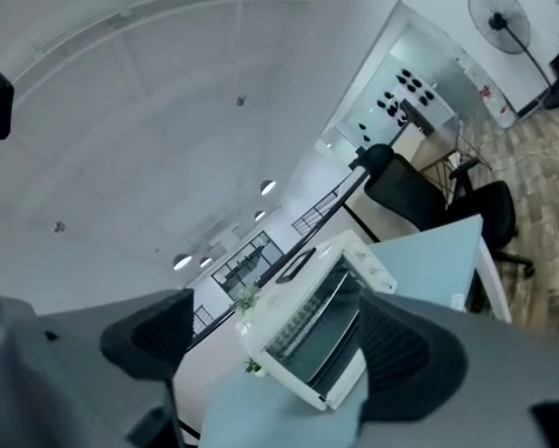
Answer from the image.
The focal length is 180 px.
Query: Find the distance between the surface at (322, 274) and the camera. Tell me briefly.
Result: 0.44 m or so.
Query: From where the camera stands, is the surface at (219, 75) or the surface at (349, 292) closer? Tell me briefly.
Result: The surface at (349, 292), it seems.
Query: Is the surface at (303, 135) nearer to the point the photo was taken from than the surface at (134, 107)?
Result: no
Query: Judging by depth only, is the surface at (385, 125) nearer to the viewer than the surface at (128, 165)?
Result: no
Query: What is the true 3D distance from the surface at (349, 292) to the surface at (219, 75)? Answer in a sentence.
Result: It's about 3.29 m.
